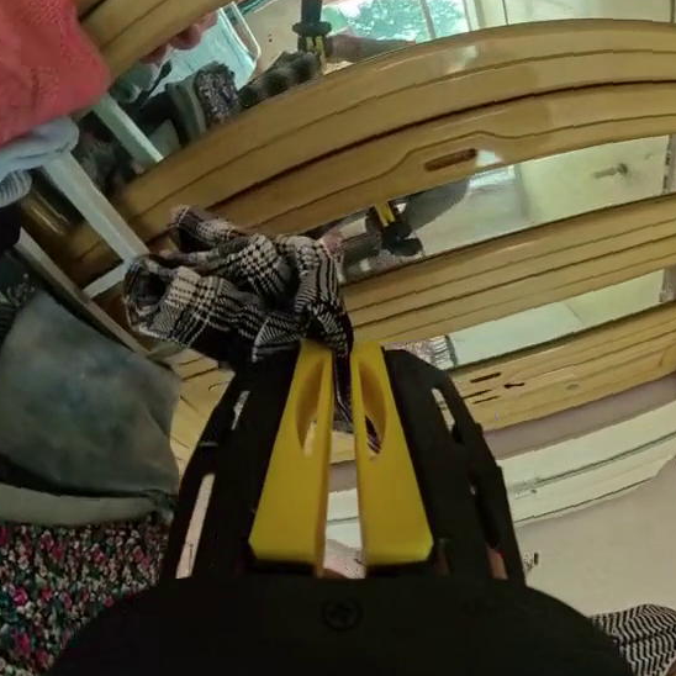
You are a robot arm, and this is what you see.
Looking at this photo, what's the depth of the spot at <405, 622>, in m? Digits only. 0.044
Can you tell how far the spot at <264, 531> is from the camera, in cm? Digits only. 6.3
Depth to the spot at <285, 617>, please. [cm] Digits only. 4.5
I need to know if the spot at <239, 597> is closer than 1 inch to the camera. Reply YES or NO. NO.
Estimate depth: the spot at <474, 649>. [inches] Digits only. 1.5
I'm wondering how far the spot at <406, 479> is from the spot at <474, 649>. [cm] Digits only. 4.0
